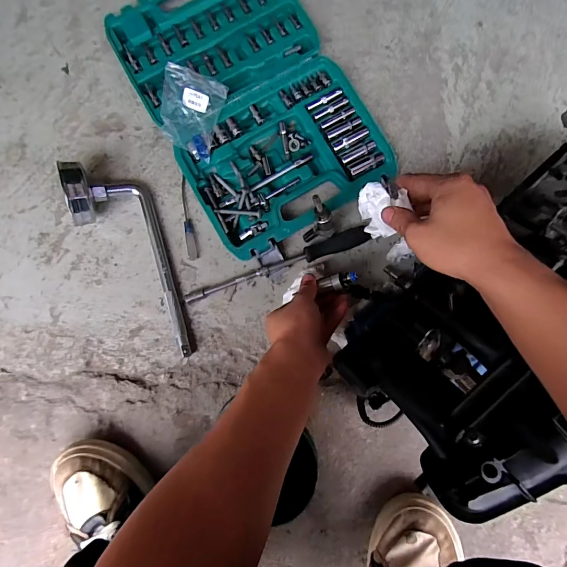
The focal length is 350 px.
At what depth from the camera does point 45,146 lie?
48.7 centimetres

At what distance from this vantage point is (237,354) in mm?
453

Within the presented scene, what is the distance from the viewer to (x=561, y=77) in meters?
0.492

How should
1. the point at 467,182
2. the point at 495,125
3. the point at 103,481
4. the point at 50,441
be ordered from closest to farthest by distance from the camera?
the point at 467,182, the point at 103,481, the point at 50,441, the point at 495,125

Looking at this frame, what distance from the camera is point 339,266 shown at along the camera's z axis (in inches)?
18.28

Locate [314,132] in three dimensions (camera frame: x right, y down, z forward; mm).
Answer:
(41, -199, 464)

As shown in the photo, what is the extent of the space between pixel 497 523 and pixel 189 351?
45.0 centimetres

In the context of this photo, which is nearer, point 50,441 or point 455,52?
point 50,441

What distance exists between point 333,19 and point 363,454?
1.977 ft

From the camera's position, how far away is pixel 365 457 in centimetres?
44.5

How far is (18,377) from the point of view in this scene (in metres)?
0.442

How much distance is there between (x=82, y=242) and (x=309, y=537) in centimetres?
49.3

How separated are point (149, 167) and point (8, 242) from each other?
219mm

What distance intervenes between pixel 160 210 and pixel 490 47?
0.509 meters

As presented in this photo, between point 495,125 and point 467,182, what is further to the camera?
point 495,125

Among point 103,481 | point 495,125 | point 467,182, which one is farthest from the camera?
point 495,125

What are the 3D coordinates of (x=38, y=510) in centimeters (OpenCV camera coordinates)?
(-32.6, 30.3, 44.8)

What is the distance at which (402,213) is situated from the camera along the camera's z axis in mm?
333

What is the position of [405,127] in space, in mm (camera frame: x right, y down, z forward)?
(167, -215, 489)

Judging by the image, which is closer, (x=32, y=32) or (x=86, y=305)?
(x=86, y=305)

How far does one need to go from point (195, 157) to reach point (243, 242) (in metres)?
0.134

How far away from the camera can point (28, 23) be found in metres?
0.507

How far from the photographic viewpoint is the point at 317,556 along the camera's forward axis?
17.44 inches
